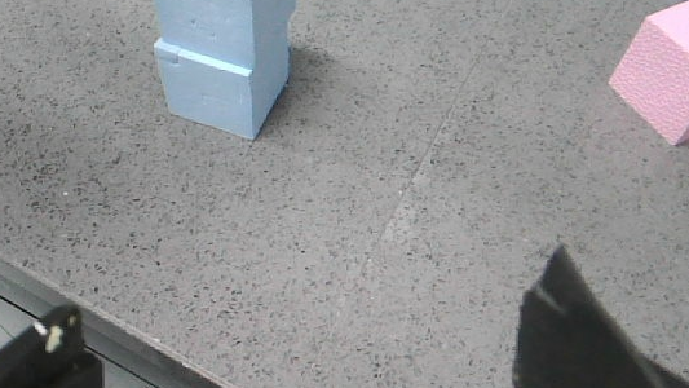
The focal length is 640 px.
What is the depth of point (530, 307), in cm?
10.8
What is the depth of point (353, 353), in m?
0.326
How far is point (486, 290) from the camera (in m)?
0.346
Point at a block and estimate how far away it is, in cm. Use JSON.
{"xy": [661, 76], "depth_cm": 39.1}
